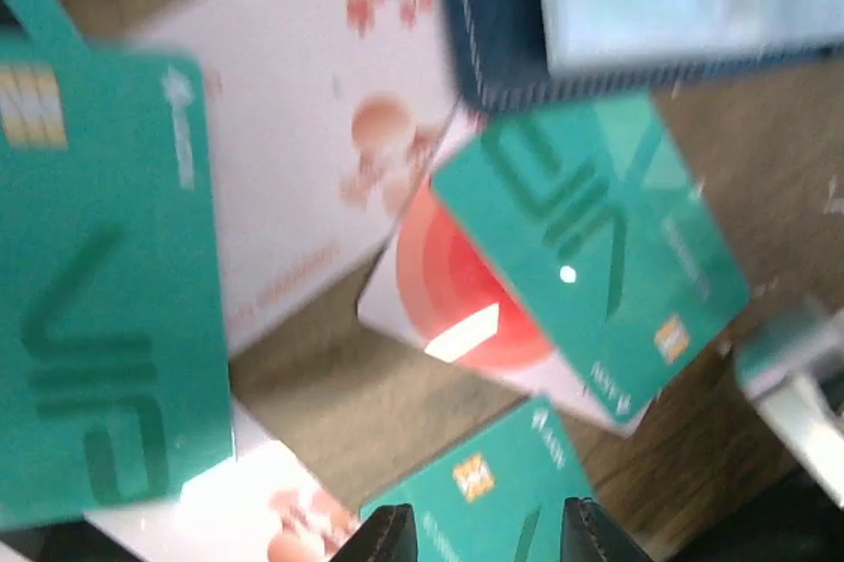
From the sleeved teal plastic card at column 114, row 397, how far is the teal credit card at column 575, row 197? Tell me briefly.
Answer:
Best guess: 10.4 cm.
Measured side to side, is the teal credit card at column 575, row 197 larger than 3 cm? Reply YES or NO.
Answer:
YES
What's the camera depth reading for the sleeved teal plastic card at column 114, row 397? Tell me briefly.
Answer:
11.1 cm or so.
